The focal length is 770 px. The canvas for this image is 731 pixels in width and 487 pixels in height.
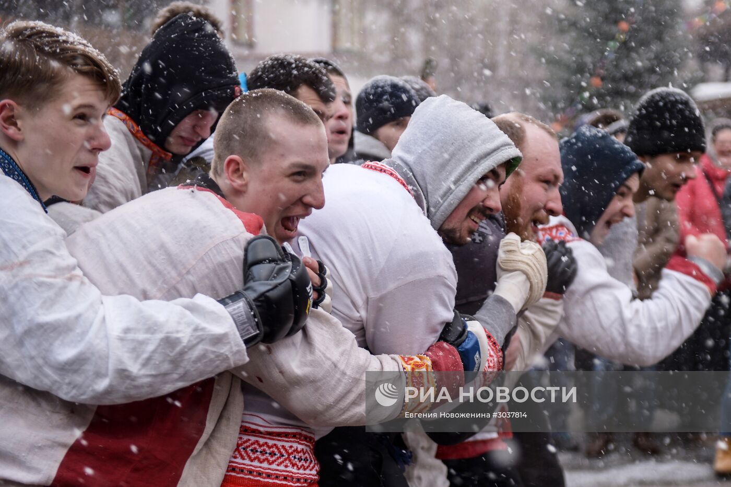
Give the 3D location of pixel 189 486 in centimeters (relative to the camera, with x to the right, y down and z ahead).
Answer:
(-44, 60, 192)

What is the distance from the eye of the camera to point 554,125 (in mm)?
12094

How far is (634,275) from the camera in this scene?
5.05 meters

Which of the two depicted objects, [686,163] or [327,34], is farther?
[327,34]

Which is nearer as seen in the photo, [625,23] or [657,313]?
[657,313]

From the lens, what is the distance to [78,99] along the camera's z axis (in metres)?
1.99

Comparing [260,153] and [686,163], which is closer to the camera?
[260,153]

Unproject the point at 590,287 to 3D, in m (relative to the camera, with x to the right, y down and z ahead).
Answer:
(0.98, 0.19, 3.36)

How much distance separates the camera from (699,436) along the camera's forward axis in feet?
20.0

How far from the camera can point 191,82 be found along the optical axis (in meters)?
3.28

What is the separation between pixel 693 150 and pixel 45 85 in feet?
12.5

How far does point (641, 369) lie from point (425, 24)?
65.0 ft

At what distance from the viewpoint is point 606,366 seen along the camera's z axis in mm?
5848

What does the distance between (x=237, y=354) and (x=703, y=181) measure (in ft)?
14.6

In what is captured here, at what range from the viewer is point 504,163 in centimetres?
284

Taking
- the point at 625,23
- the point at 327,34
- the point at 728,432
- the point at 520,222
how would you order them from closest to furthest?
the point at 520,222
the point at 728,432
the point at 625,23
the point at 327,34

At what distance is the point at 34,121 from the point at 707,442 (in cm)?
565

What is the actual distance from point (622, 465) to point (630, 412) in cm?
54

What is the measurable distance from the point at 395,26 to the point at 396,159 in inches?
886

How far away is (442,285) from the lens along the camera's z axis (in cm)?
238

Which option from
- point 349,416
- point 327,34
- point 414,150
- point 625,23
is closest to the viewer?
point 349,416

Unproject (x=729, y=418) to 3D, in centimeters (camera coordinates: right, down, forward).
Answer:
(259, 125, 550)

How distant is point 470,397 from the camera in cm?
275
